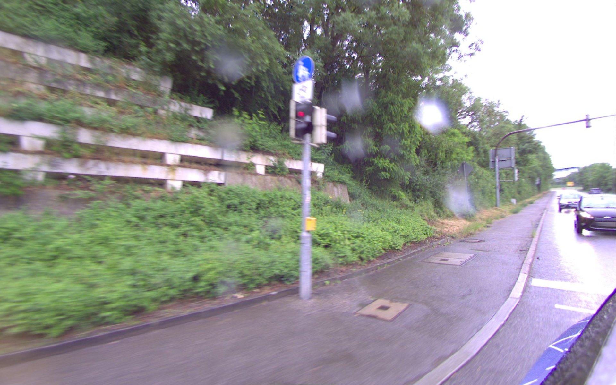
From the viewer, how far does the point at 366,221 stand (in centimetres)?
813

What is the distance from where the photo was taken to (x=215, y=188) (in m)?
7.34

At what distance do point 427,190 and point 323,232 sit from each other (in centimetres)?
903

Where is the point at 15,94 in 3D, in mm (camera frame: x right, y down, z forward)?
(-5250, -1647, 5790)

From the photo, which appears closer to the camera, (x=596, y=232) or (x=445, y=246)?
(x=445, y=246)

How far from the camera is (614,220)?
11404mm

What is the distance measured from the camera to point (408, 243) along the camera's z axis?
28.2 feet

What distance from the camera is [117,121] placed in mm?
6509

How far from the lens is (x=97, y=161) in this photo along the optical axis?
6.07 meters

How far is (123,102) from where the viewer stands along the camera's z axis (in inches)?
277

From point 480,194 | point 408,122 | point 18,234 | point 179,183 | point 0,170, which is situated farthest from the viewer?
point 480,194

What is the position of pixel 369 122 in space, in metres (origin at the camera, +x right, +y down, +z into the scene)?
(2.73, -2.69, 13.31)

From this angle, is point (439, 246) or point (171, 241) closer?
point (171, 241)

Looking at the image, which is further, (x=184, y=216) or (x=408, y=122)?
(x=408, y=122)

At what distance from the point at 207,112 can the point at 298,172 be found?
320 centimetres

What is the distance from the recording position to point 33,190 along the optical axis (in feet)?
17.5

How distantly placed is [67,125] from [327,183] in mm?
6822

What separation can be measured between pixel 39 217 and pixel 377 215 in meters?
7.85

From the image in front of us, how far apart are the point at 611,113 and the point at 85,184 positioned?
92.3ft

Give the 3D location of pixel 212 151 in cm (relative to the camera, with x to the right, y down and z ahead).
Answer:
(-222, -88, 777)

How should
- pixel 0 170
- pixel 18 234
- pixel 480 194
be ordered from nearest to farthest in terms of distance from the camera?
pixel 18 234 < pixel 0 170 < pixel 480 194

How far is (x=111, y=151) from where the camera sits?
253 inches

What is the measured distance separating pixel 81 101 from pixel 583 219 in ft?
54.6
